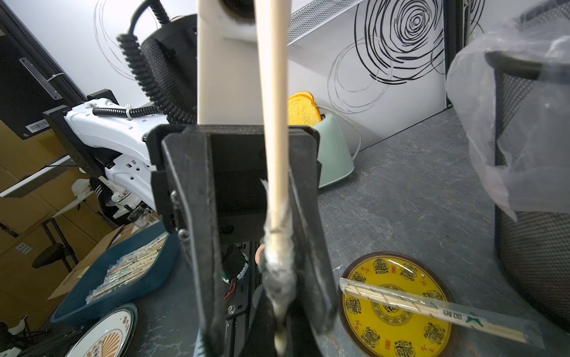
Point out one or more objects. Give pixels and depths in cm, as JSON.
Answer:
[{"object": "yellow plate", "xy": [386, 336], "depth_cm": 27.0}]

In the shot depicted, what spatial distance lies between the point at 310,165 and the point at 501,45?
0.605ft

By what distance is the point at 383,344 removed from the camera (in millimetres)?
264

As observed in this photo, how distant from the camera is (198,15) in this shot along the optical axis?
0.283 feet

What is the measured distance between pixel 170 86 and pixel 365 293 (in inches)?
13.76

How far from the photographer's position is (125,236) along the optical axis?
987mm

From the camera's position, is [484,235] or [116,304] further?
[116,304]

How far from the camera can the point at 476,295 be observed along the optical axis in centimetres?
26.4

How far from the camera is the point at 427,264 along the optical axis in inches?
12.45

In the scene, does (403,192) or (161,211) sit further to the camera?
(403,192)

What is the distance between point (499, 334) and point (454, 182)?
10.54 inches

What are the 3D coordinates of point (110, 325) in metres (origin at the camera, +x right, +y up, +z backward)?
(-0.418, -0.340, -0.492)

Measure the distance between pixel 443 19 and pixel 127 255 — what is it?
4.001 ft

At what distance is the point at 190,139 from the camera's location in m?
0.085

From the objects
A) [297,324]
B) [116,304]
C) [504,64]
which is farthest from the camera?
[116,304]

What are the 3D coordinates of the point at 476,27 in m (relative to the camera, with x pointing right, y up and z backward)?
(0.533, 0.379, -0.537)

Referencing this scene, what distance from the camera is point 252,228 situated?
0.126 metres

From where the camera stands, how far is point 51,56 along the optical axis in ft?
1.664
